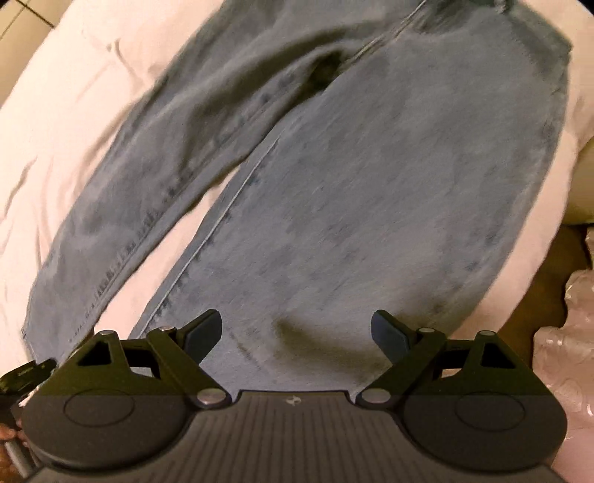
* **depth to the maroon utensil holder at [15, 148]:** maroon utensil holder not found
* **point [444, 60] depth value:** 0.203 meters
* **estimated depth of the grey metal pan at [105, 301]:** not in this picture
